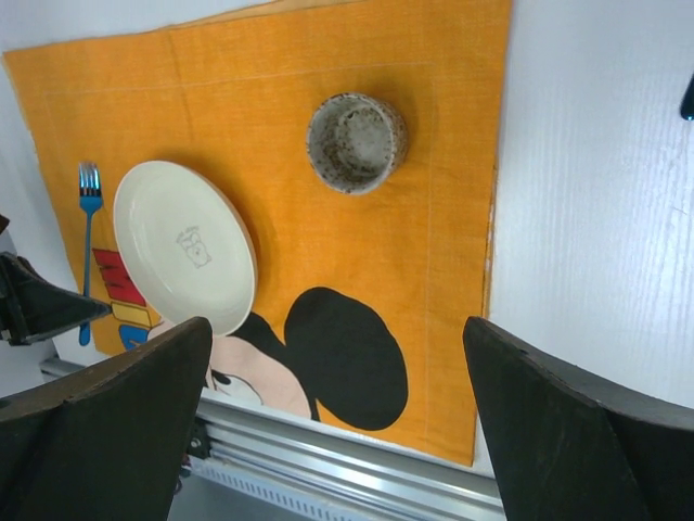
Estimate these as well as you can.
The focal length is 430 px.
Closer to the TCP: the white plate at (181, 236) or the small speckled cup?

Given the white plate and the small speckled cup, the closer one to the gripper is the small speckled cup.

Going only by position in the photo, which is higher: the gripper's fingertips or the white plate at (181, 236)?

The white plate at (181, 236) is higher in the photo.

